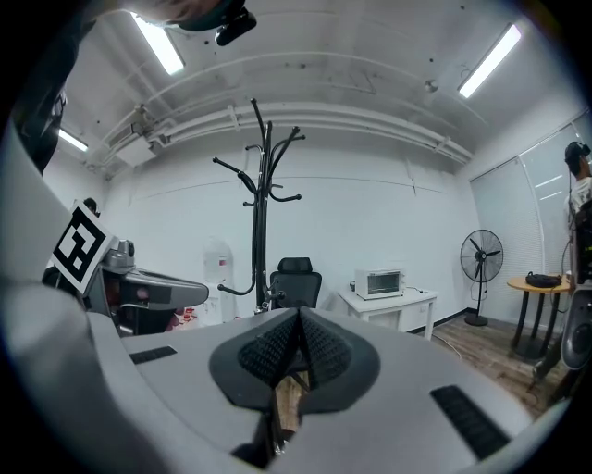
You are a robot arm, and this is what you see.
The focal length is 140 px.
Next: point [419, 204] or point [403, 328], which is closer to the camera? point [403, 328]
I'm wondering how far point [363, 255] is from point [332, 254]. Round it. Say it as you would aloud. thirty-eight centimetres
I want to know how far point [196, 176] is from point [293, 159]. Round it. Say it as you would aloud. one hundred fifty-two centimetres
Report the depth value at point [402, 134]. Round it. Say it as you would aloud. one hundred thirty-eight centimetres
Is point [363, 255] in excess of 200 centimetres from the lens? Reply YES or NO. NO
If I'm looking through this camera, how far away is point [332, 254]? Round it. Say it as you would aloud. one hundred sixty-one centimetres
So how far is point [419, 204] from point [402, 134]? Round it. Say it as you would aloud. one hundred two centimetres
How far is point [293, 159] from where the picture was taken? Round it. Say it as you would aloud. one hundred seventy-nine centimetres
